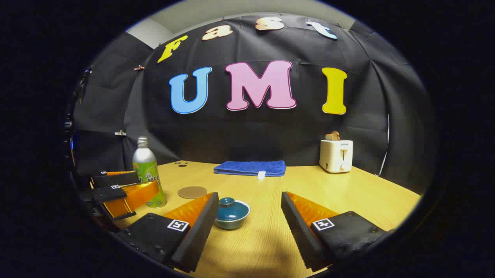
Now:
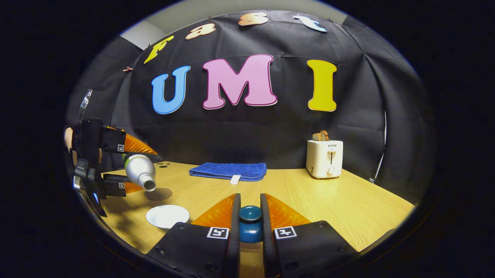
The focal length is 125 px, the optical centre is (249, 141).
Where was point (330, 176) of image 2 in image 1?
[343, 170]
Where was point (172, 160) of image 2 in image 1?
[189, 159]
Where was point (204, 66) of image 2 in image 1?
[227, 68]
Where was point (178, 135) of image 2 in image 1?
[199, 134]
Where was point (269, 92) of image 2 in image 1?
[289, 96]
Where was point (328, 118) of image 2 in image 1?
[338, 120]
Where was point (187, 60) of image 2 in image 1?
[207, 62]
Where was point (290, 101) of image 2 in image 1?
[306, 105]
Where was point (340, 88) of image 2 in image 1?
[349, 93]
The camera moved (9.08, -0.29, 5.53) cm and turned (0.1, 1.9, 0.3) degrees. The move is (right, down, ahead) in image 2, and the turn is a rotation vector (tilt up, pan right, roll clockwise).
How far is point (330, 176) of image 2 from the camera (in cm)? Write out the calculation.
In image 1: (343, 170)
Lens distortion: too large to triangulate
Estimated depth ≈ 38.7 cm
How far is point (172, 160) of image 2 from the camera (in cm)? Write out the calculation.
In image 1: (189, 159)
Lens distortion: too large to triangulate
Estimated depth ≈ 73.9 cm
